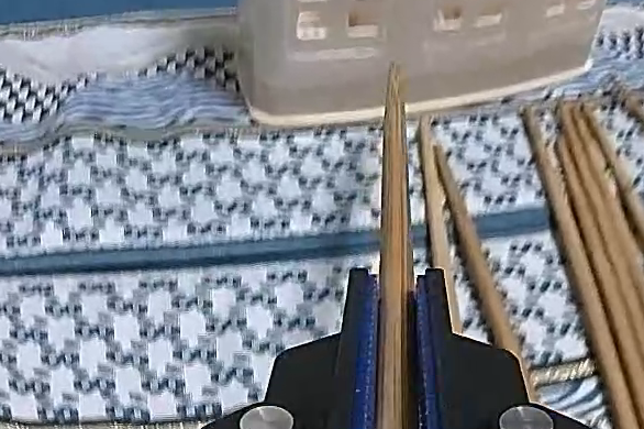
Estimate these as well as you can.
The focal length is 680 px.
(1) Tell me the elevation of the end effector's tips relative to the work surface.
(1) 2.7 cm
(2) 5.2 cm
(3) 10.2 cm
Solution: (3)
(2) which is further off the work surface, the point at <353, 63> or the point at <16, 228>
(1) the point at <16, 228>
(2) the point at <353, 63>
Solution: (2)
